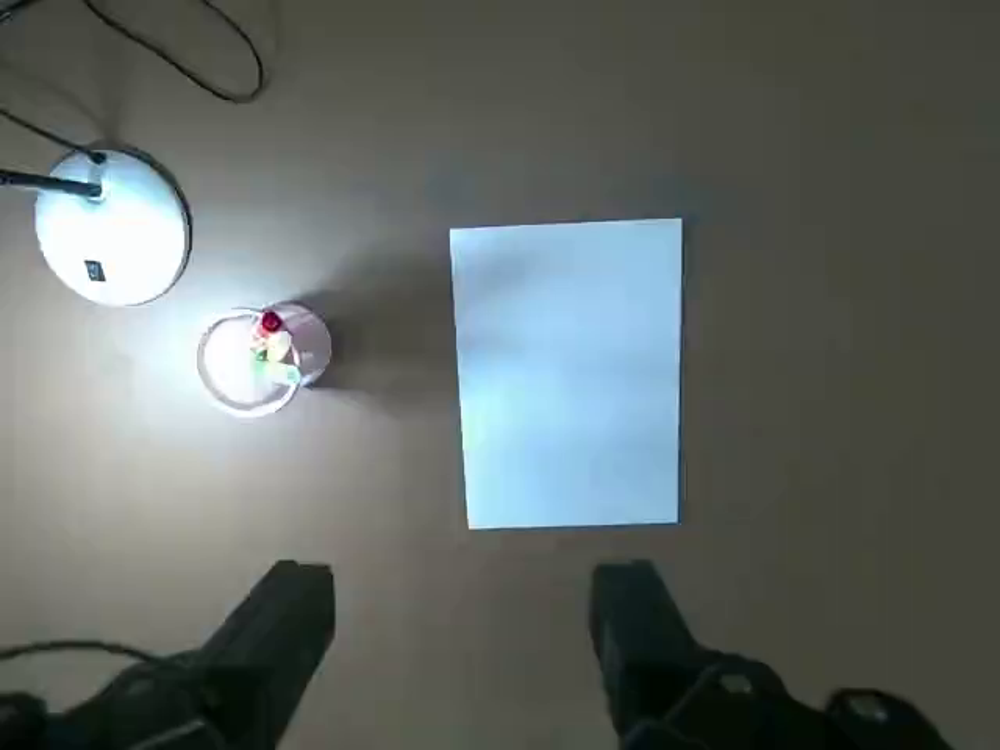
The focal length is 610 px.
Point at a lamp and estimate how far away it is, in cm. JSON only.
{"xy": [108, 227], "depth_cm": 53.1}
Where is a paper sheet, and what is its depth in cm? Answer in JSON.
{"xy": [567, 372], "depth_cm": 57.8}
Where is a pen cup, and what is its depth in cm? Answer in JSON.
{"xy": [261, 360], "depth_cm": 51.0}
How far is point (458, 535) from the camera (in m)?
0.617
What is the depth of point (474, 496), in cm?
60.7
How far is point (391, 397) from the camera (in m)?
0.587
